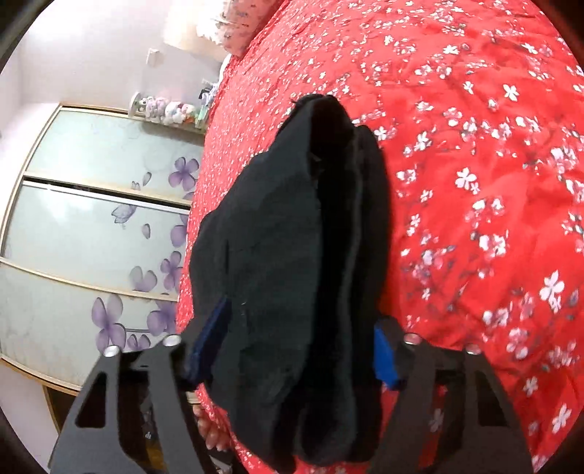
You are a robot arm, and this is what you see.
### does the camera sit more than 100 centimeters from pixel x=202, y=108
yes

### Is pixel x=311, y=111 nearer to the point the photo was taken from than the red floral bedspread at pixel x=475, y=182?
no

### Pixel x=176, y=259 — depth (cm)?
164.4 centimeters

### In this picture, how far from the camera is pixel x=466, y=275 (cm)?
7.3 centimeters

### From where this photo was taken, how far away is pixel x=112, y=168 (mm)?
1448 millimeters

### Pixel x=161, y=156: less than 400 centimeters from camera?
yes

